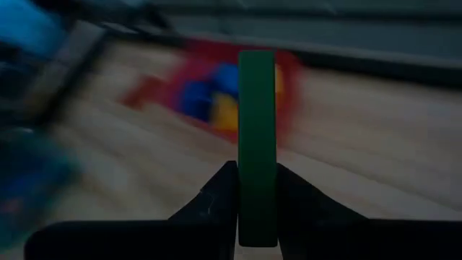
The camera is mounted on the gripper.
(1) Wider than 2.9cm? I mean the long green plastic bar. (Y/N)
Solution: N
